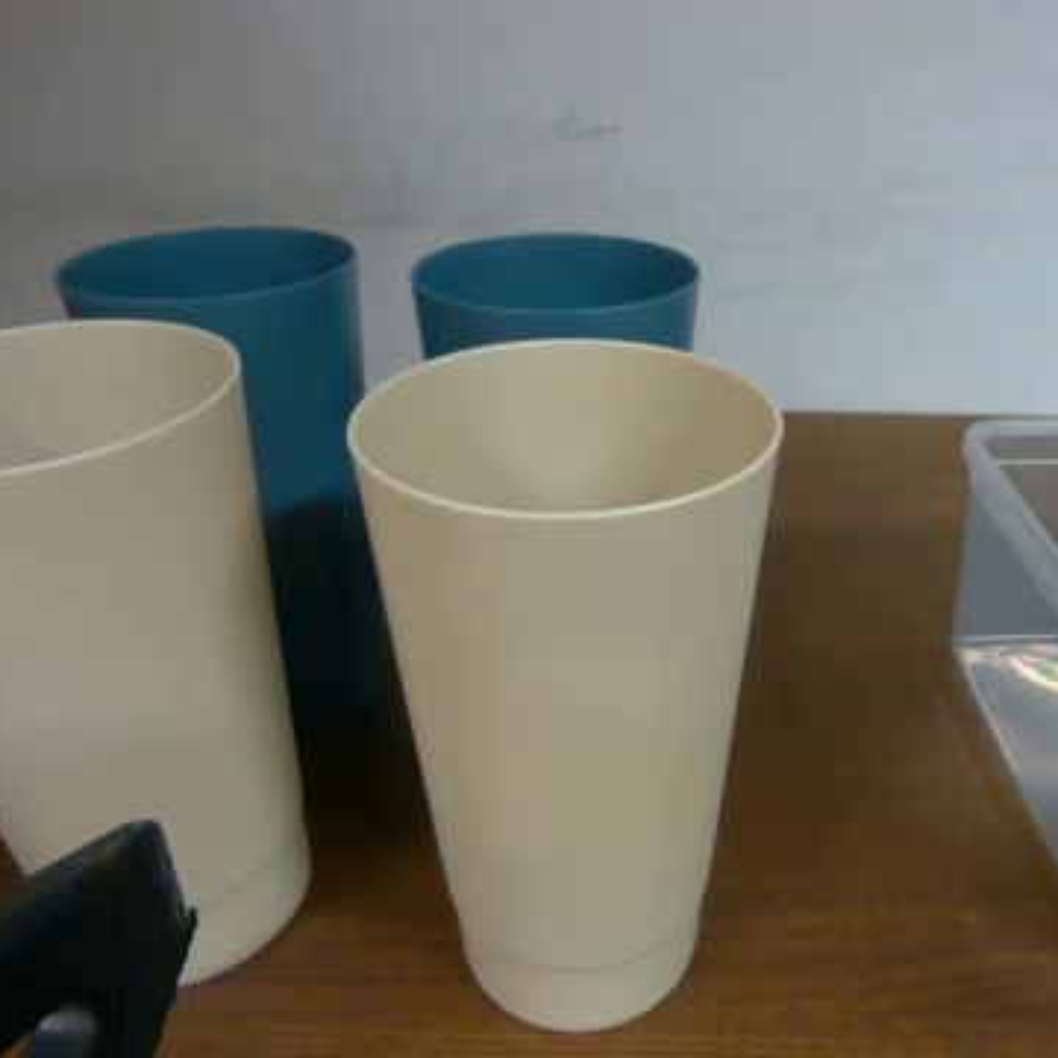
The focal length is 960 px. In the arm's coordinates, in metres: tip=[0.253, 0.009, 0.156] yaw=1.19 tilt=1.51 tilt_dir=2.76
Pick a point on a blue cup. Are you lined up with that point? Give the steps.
Blue cup: at (559, 283)
Going straight down, the gripper lands: below the image
Error right in the image ≈ -0.031 m
Error up in the image ≈ 0.265 m
Image right, in the arm's axes = (cos(yaw), sin(yaw)) = (cos(1.19), sin(1.19)) = (0.372, 0.928)
Image up, in the arm's axes = (-sin(yaw), cos(yaw)) = (-0.928, 0.372)
Move = error right * image right + error up * image up = -0.031 * (0.372, 0.928) + 0.265 * (-0.928, 0.372) = (-0.257, 0.070) m
New position = tip + move = (0.253, 0.009) + (-0.257, 0.070) = (-0.004, 0.079) m
Length of the move = sqrt((-0.257)^2 + 0.070^2) = 0.266 m
Lined up (within 0.02 m)? 0.266 >= 0.02, so no
